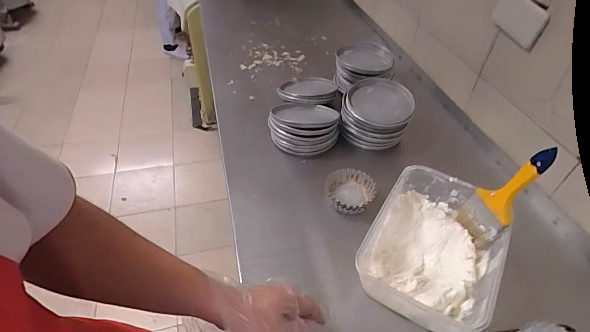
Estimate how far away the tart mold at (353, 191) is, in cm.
70.5
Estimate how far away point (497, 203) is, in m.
0.554
